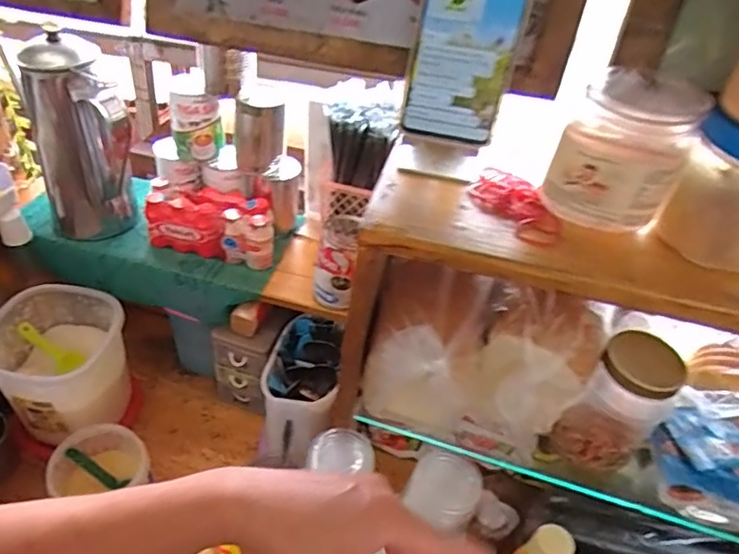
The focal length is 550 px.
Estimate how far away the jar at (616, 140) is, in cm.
39.8
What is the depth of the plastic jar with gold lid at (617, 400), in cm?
49.5
